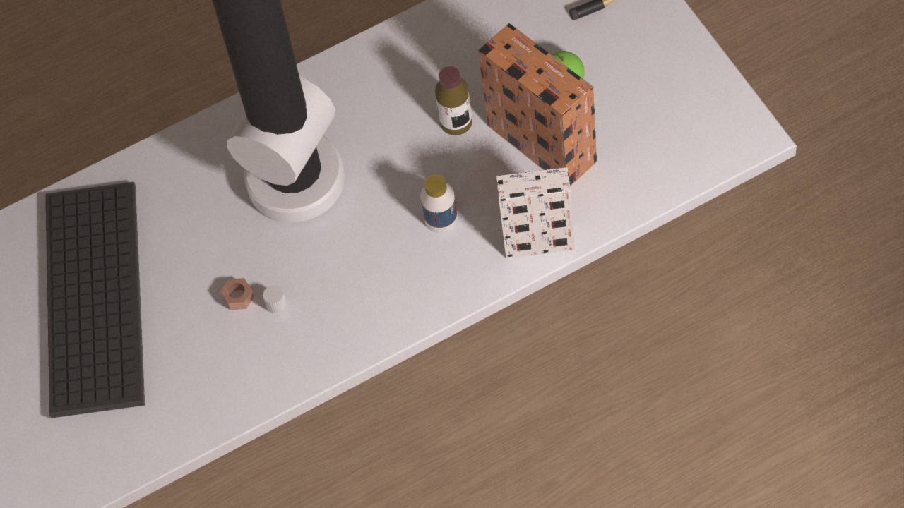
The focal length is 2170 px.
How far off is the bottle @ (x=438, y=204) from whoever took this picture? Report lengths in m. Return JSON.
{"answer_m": 3.01}
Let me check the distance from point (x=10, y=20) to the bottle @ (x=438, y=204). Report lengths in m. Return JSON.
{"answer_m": 1.49}
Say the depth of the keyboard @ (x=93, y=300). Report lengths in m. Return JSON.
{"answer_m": 3.04}
